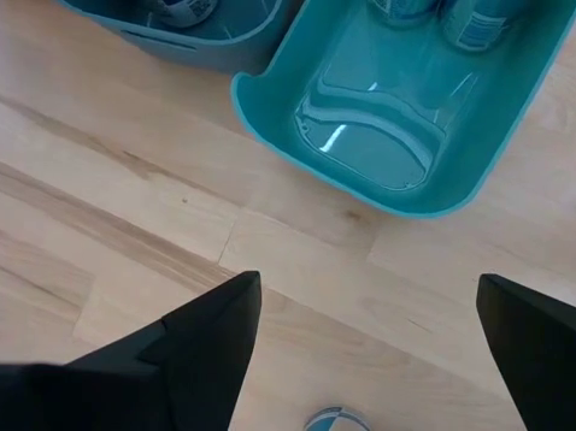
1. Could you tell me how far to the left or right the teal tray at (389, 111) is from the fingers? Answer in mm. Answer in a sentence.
In the left-right direction, the teal tray is displaced from the claw by 30 mm to the right.
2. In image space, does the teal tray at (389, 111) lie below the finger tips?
No.
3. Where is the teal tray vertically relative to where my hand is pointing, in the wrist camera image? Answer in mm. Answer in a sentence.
The end-effector-frame vertical offset from the gripper line to the teal tray comes out to 28 mm up.
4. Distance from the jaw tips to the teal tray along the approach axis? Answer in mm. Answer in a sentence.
The approach depth from the fingertips to the teal tray is about 196 mm.
